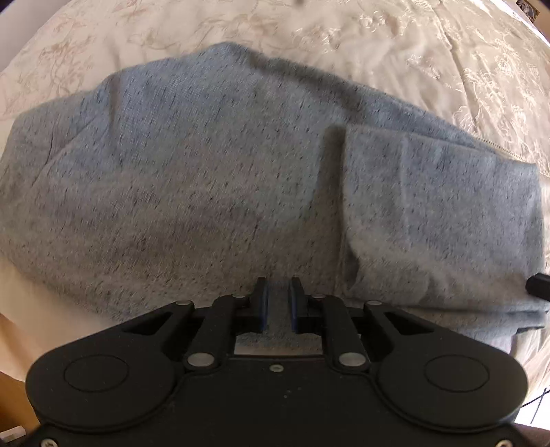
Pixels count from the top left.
How far does pixel <327, 105> lie from the point of view of this shot?
=> Approx. 18.6 cm.
How far off is pixel <357, 197> from whoever took this picture?
=> Approx. 16.9 cm.
Quick one: pixel <334, 386> nearer the lens than pixel <296, 241>? (Y/N)
=> Y.
